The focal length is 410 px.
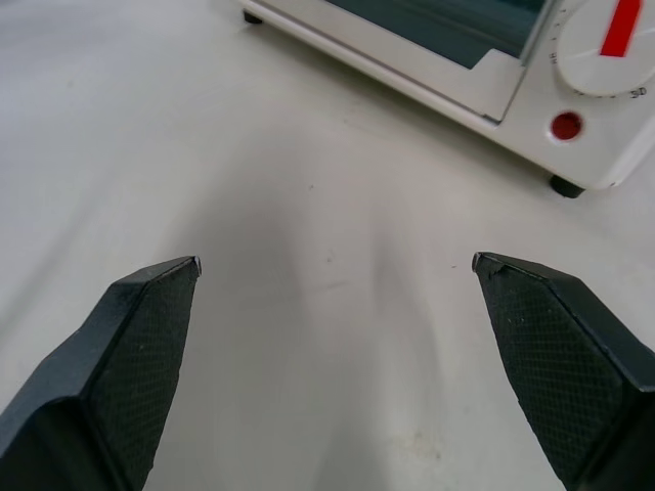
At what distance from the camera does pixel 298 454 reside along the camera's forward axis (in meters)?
0.111

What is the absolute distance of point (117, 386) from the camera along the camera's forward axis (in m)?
0.062

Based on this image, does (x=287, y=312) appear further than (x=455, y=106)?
No

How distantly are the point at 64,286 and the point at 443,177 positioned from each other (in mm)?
177

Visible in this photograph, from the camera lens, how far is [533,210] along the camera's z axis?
0.200 meters

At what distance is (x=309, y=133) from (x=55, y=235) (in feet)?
0.436

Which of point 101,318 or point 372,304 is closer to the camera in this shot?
point 101,318

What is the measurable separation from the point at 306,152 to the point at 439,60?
3.19 inches

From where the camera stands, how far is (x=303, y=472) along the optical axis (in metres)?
0.108

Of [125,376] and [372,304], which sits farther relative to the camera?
[372,304]

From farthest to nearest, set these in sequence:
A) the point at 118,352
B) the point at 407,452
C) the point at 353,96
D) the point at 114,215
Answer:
the point at 353,96
the point at 114,215
the point at 407,452
the point at 118,352

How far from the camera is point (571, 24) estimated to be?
0.159 metres

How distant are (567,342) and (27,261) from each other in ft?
0.583

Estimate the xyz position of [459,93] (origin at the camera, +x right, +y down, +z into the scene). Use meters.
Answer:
(0.070, -0.078, 0.206)

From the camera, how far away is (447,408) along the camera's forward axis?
0.124m

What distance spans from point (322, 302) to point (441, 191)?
9.2cm

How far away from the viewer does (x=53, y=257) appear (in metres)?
0.156

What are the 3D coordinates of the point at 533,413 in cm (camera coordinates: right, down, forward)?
(4.0, 3.2, 7.6)

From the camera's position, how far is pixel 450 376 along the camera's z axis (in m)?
0.132

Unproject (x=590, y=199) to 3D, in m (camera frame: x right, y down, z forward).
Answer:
(0.139, -0.024, 0.208)

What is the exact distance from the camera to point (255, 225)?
17.8 cm

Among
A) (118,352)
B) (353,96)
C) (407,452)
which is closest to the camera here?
(118,352)

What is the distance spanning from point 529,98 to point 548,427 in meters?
0.162
